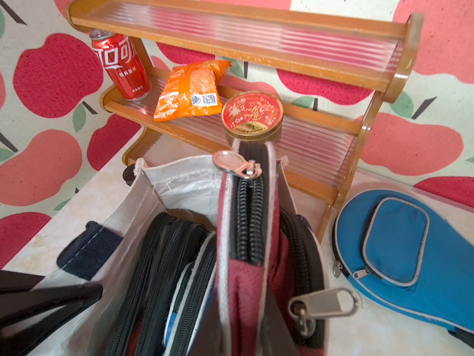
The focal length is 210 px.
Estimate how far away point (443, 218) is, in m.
0.37
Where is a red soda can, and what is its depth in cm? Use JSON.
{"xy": [113, 48], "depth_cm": 36.9}
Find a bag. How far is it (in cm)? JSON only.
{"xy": [407, 260], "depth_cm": 33.6}
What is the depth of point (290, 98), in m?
0.48
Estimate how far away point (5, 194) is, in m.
0.47
